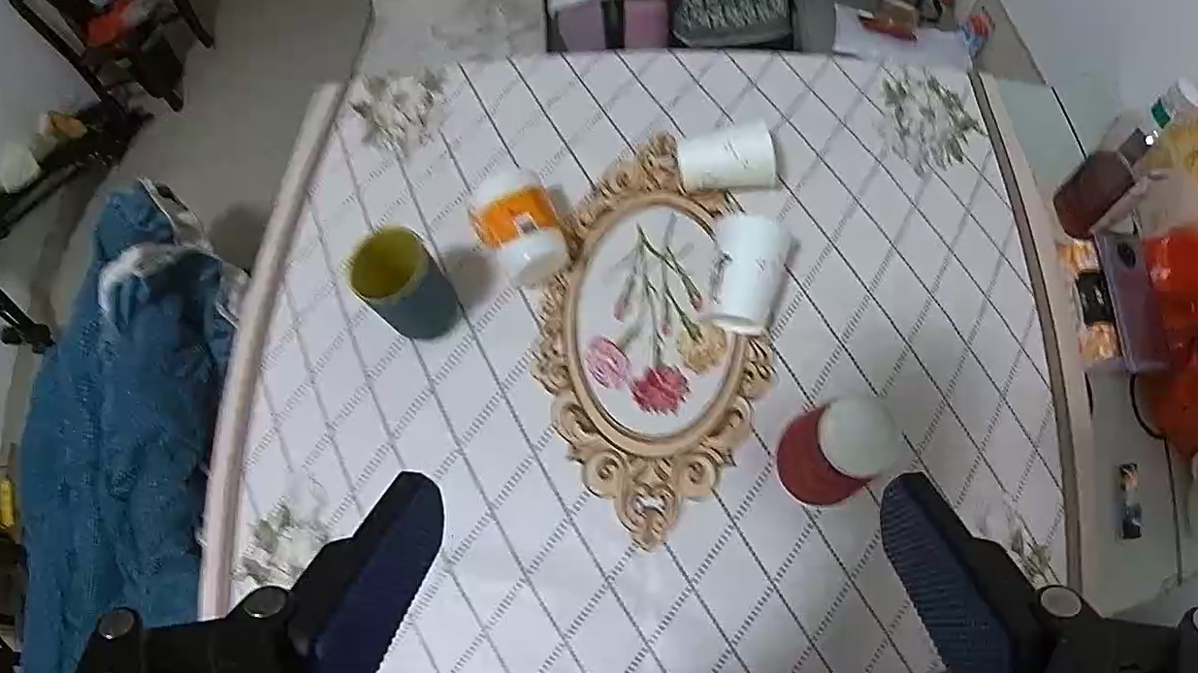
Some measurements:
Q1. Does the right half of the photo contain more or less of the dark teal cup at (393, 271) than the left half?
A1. less

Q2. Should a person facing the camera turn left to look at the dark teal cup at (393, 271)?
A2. no

